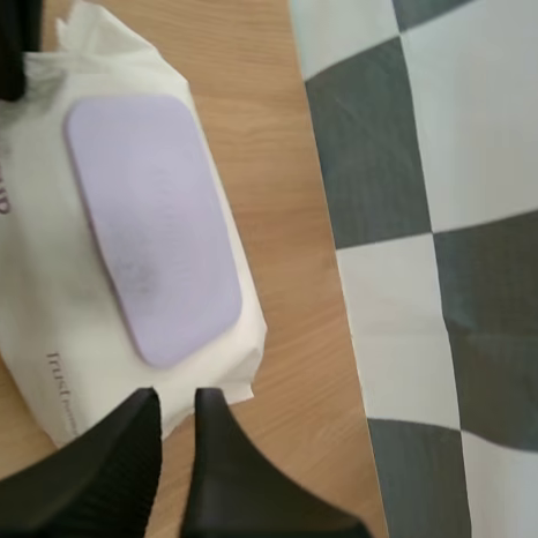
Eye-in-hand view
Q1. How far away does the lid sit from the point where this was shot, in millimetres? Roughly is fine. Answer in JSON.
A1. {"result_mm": 191}

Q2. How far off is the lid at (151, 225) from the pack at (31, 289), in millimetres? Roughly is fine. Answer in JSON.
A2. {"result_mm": 54}

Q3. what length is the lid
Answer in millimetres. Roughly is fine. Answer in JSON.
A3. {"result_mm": 115}

